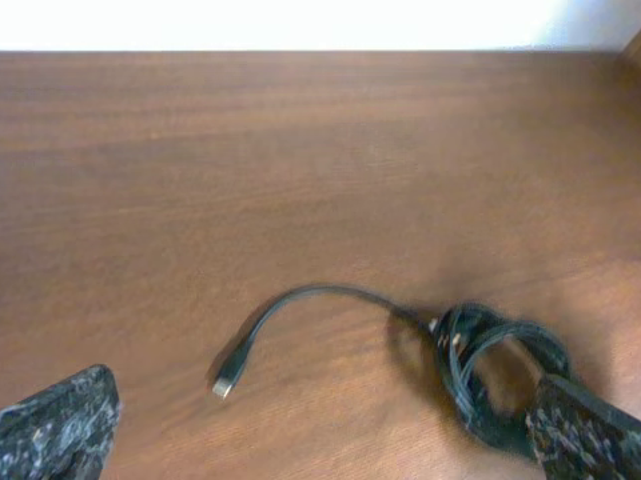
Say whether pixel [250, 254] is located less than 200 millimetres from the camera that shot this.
No.
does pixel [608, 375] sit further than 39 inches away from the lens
No.
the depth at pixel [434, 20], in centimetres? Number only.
63.4
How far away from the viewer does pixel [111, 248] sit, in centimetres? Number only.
36.0
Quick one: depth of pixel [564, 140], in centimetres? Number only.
62.4
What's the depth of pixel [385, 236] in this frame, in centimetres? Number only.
43.7
